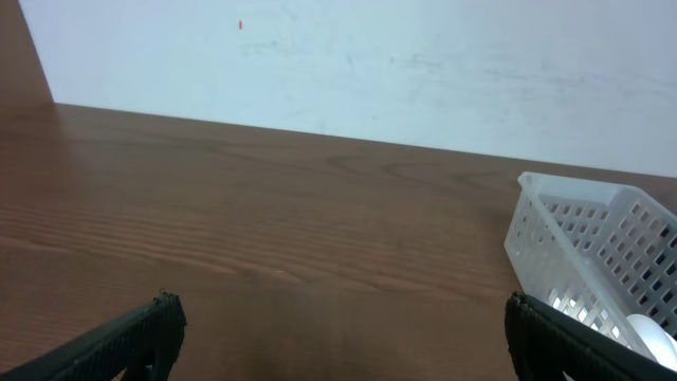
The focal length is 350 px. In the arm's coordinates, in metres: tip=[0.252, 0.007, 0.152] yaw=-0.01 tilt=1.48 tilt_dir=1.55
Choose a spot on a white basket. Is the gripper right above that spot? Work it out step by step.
White basket: pixel (592, 238)
Where the gripper would land: below the picture
Offset right in the picture ~ 0.298 m
Offset up in the picture ~ 0.235 m
Picture right, in the arm's axes = (cos(yaw), sin(yaw)) = (cos(-0.01), sin(-0.01)) = (1.000, -0.010)
Picture up, in the arm's axes = (-sin(yaw), cos(yaw)) = (0.010, 1.000)
Move = offset right * picture right + offset up * picture up = 0.298 * (1.000, -0.010) + 0.235 * (0.010, 1.000) = (0.300, 0.232) m
New position = tip + move = (0.252, 0.007) + (0.300, 0.232) = (0.552, 0.239) m
Length of the move = sqrt(0.300**2 + 0.232**2) = 0.379 m
Lined up (within 0.02 m)? 0.379 >= 0.02, so no
